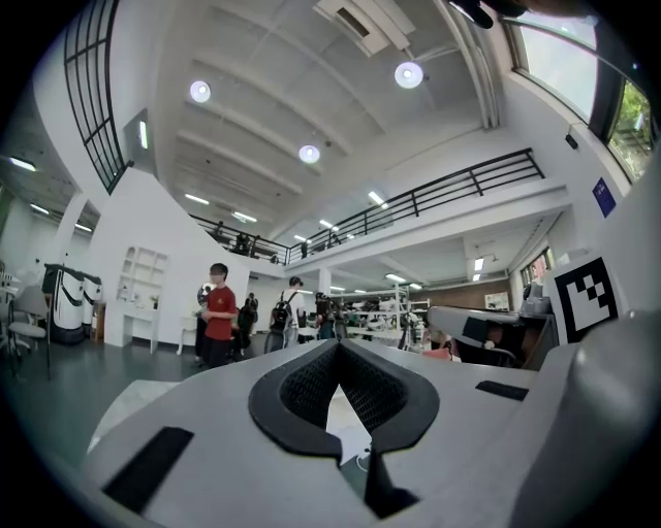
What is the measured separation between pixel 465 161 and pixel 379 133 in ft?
10.070

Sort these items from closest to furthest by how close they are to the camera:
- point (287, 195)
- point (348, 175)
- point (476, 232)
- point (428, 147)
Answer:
point (476, 232) < point (428, 147) < point (348, 175) < point (287, 195)

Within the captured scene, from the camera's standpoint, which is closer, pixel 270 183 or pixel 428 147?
pixel 428 147

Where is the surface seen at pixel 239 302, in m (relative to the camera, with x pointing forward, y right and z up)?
(3.741, -2.570, -1.083)

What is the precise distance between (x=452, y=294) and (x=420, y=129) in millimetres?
7258

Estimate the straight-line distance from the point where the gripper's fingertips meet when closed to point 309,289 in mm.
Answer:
8245

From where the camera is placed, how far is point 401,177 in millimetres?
3900

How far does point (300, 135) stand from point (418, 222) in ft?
16.429

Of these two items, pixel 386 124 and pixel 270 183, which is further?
pixel 270 183

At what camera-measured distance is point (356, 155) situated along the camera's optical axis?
5087 mm

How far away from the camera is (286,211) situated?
26.196ft

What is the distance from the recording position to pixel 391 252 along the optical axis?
11.262ft

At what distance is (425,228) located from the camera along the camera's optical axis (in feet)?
9.583

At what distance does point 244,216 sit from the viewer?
26.356 ft

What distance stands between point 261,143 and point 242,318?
5998mm

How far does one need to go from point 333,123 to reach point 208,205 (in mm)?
7927

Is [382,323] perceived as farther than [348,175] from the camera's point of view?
No

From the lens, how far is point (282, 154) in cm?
528.7

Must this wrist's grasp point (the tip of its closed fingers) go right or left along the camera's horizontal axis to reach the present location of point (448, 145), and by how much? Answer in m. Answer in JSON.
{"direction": "right", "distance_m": 3.076}

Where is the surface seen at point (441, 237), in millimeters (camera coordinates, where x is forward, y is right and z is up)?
(2708, 2087, 487)

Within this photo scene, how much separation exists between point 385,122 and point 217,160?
665.5cm

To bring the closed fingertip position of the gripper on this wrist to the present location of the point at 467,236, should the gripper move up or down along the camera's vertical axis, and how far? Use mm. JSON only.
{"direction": "up", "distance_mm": 598}

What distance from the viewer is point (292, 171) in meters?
6.139

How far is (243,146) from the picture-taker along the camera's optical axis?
15.489 ft

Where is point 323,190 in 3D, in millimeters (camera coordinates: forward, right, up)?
(6179, -470, 3028)

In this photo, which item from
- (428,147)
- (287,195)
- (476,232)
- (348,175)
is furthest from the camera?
(287,195)

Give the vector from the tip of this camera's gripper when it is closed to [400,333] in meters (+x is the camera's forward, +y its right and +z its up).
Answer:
(2.750, 1.303, -1.386)
